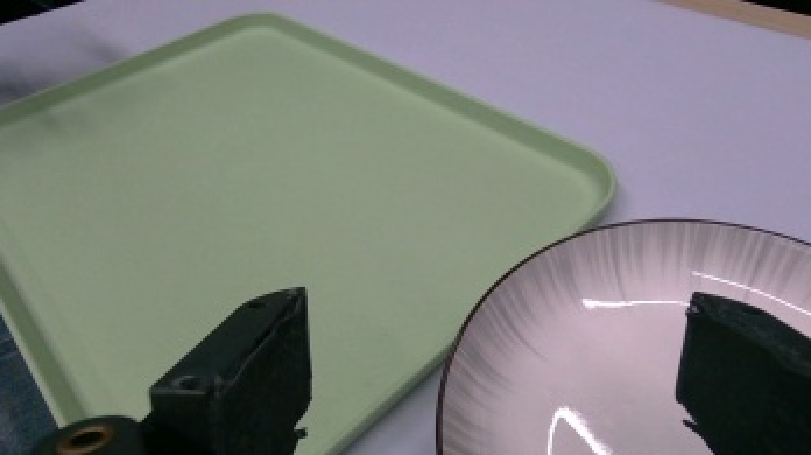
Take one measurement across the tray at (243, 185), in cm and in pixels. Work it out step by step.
Real size ≈ 27.9 cm
Edge pixels: (39, 388), (393, 66)
Size in pixels = √((393 - 39)² + (388 - 66)²) = 479 px
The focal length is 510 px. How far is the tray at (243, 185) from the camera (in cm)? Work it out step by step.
Distance = focal length × real size / size in pixels = 510 × 27.9 / 479 = 29.7 cm
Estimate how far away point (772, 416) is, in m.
0.07
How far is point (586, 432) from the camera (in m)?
0.18
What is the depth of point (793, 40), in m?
0.36
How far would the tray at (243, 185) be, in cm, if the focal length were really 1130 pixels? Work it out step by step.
Distance = focal length × real size / size in pixels = 1130 × 27.9 / 479 = 65.8 cm
